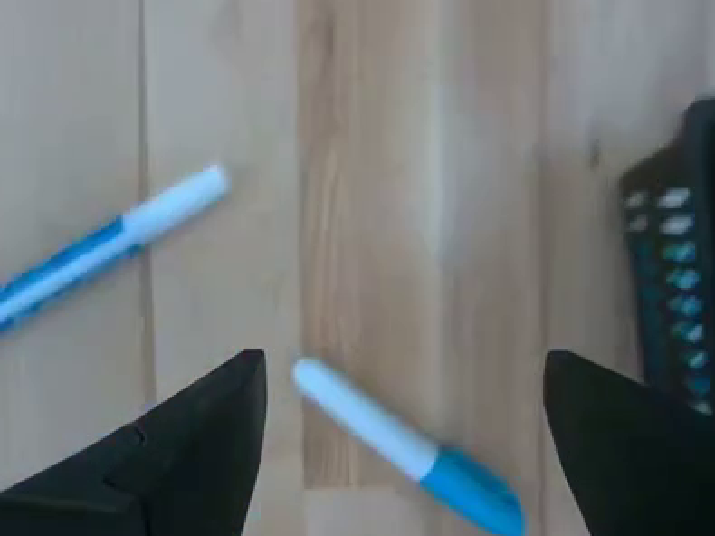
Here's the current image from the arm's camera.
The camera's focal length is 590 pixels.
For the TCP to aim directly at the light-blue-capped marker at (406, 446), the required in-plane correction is one centimetre to the right and six centimetres down.
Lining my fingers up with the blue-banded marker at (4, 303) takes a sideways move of ten centimetres to the left.
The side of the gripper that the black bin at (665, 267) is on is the right.
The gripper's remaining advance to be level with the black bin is six centimetres.
